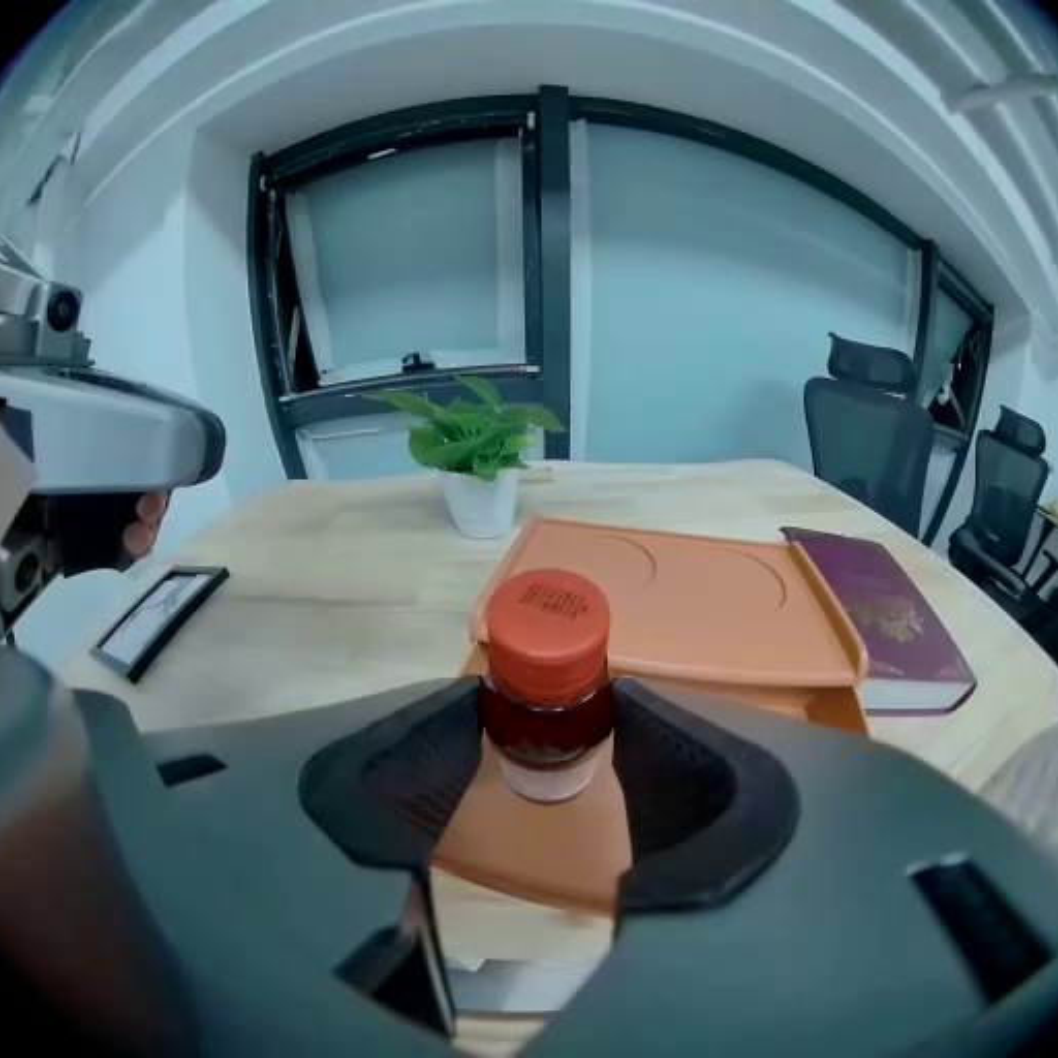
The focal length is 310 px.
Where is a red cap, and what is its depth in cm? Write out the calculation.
Location: (550, 618)
Opposite edges: (547, 569), (547, 703)
Size in pixels = 703 - 569 = 134 px
Physical size ≈ 4.1 cm
Distance from the camera = focal length × physical size / size in pixels = 310 × 4.1 / 134 = 9.5 cm
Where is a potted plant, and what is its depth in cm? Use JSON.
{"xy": [472, 443], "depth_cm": 31.4}
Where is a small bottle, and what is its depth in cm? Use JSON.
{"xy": [546, 699], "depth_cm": 8.5}
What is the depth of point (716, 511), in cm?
46.3
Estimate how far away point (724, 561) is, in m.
0.233
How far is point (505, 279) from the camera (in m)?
0.844
